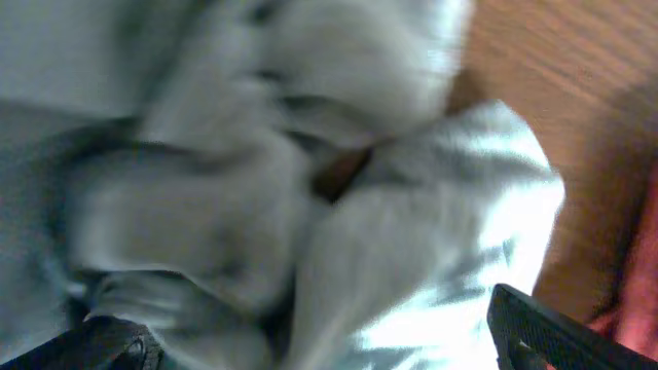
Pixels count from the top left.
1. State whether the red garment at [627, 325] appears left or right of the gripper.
Right for the red garment at [627, 325].
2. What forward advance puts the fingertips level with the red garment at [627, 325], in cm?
I'd say 2.5 cm.
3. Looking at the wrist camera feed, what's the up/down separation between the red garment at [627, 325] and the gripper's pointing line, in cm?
3.8 cm down in the tool frame.
